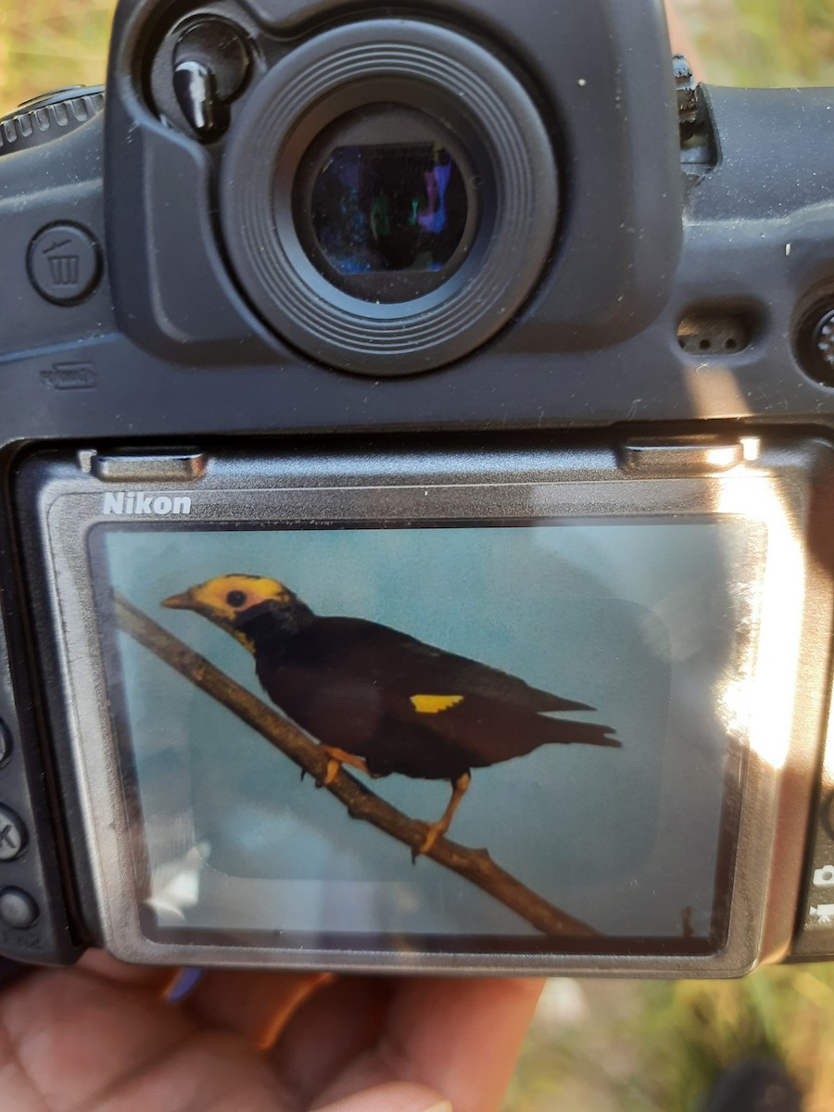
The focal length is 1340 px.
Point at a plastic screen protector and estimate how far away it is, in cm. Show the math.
Location: (523, 783)
Opposite edges: (117, 739), (734, 722)
Span in the image = √((734 - 117)² + (739 - 722)²) = 617 px
Actual span ≈ 6.5 cm
Depth = focal length × actual span / span in the image = 1340 × 6.5 / 617 = 14.1 cm
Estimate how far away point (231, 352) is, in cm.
12.9
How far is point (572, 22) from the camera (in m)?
0.120
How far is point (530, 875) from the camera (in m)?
0.144
